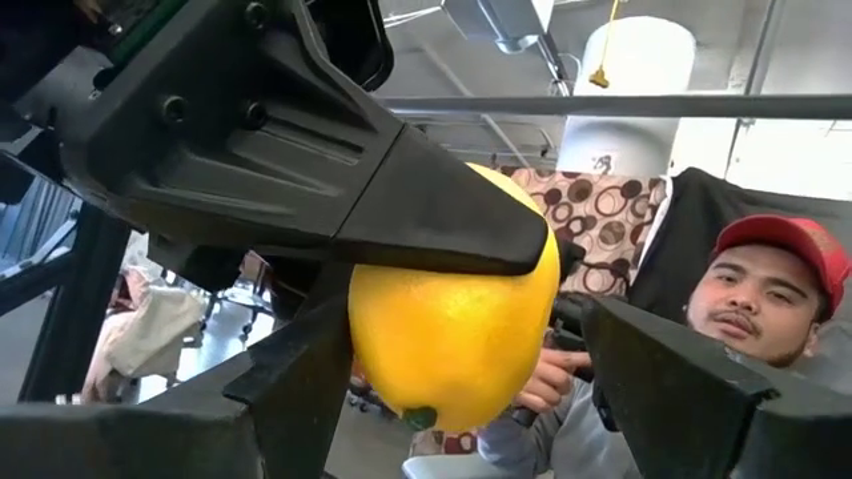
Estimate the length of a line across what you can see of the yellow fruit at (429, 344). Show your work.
Actual span ≈ 4.0 cm
Edge pixels: (356, 357), (544, 324)
Span in pixels = √((544 − 356)² + (357 − 324)²) = 191 px
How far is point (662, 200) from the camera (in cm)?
127.4
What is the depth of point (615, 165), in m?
1.771
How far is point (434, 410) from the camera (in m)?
0.088
